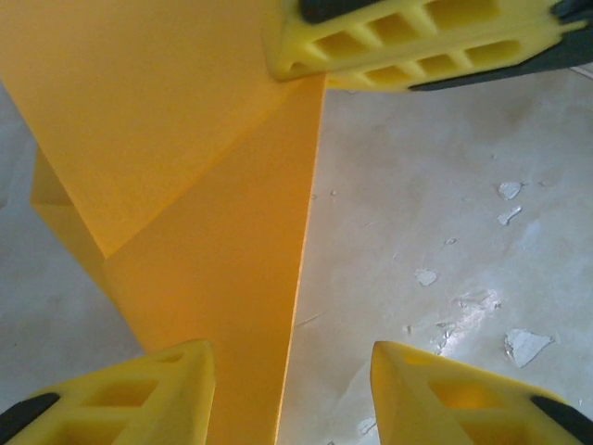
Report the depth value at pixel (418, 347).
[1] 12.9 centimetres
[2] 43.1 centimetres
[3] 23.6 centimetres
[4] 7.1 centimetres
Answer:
1
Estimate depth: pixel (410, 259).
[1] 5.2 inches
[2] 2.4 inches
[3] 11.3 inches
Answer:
1
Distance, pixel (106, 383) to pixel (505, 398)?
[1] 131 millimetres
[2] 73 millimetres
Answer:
2
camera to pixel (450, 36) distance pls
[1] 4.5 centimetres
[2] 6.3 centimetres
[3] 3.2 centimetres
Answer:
2
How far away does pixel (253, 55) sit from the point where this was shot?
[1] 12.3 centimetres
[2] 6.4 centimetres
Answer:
1
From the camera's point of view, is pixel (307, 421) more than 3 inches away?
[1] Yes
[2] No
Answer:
1
